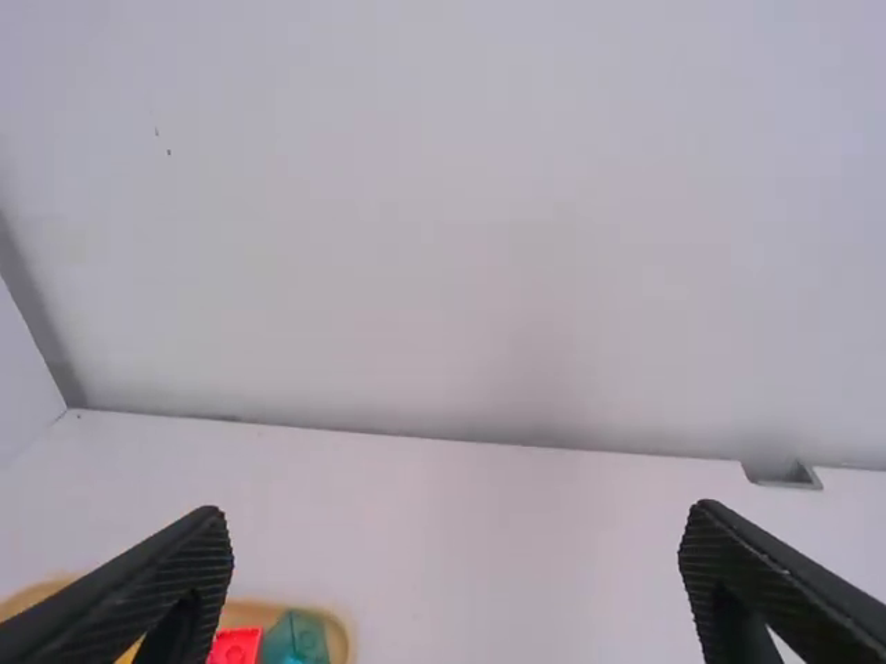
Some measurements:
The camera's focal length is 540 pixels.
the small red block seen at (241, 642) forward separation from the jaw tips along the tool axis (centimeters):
16.3
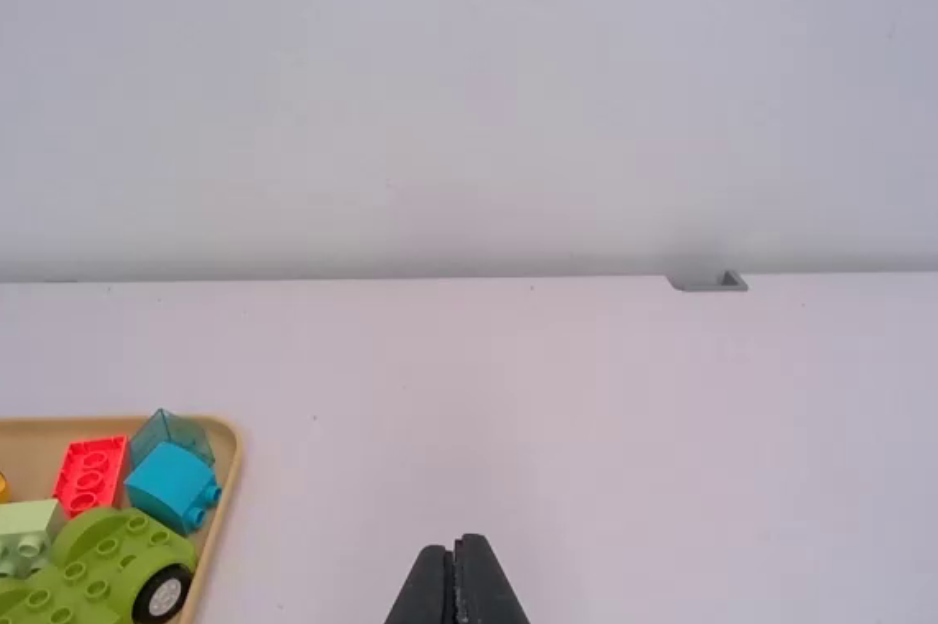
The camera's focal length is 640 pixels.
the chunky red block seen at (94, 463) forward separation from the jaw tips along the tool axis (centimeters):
20.9
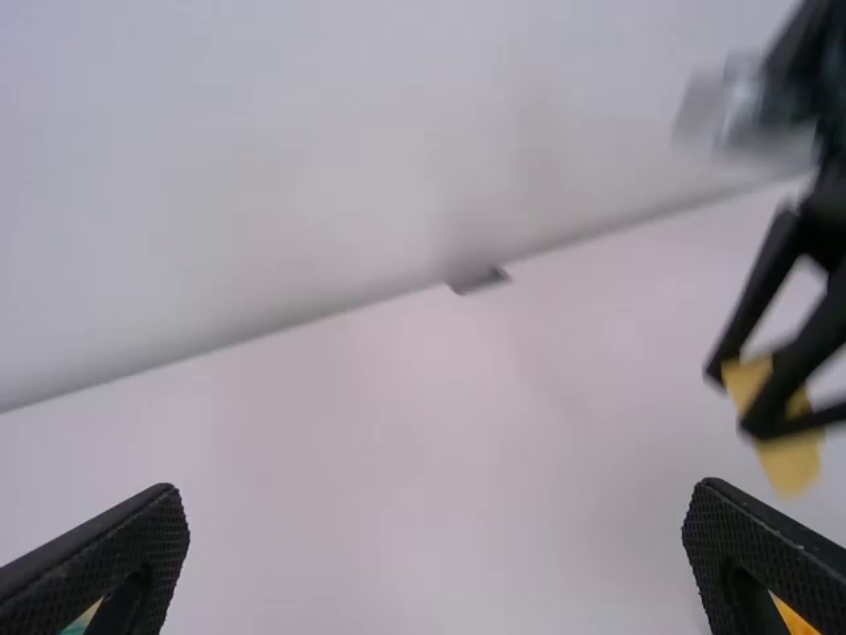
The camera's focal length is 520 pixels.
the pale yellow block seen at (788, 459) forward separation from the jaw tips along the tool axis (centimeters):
8.2
